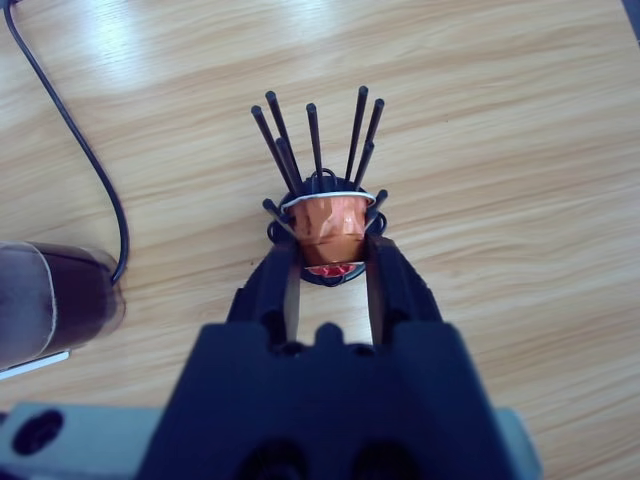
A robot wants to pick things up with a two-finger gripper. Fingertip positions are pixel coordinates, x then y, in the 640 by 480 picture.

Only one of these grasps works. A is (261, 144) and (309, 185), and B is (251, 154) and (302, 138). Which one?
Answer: B

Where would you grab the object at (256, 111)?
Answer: [[252, 156], [302, 140]]

